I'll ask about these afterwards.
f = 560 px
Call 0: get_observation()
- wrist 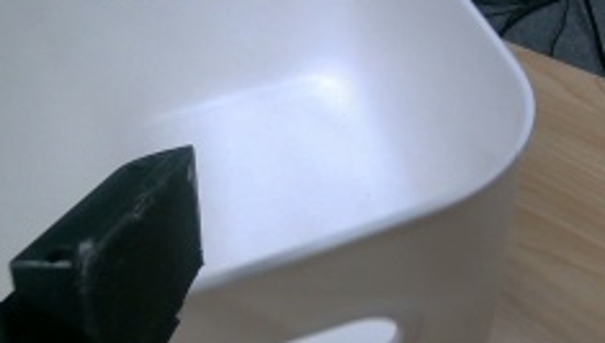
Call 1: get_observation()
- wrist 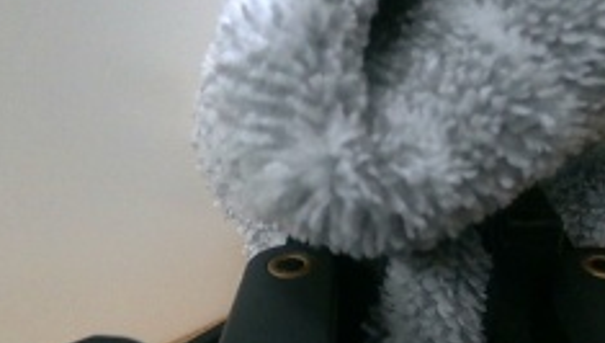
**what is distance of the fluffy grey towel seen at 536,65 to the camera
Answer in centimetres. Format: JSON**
{"value_cm": 6.2}

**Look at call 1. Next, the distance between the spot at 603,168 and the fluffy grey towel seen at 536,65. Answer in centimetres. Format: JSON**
{"value_cm": 3.9}

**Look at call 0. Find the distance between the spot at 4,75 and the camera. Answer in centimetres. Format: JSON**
{"value_cm": 29.1}

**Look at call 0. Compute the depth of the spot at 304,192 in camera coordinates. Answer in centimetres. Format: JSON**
{"value_cm": 31.7}

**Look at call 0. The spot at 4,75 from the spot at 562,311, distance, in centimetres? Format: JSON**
{"value_cm": 29.1}

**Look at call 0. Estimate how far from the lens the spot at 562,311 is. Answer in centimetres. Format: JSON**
{"value_cm": 24.2}

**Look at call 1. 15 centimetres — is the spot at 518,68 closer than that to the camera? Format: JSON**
{"value": true}

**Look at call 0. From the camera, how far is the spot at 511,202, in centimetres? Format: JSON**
{"value_cm": 13.1}

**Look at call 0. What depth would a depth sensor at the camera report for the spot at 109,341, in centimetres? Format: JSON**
{"value_cm": 7.2}

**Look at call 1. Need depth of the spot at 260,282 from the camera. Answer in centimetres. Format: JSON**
{"value_cm": 7.3}

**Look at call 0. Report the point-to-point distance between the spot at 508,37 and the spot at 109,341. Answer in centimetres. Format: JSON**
{"value_cm": 145.5}

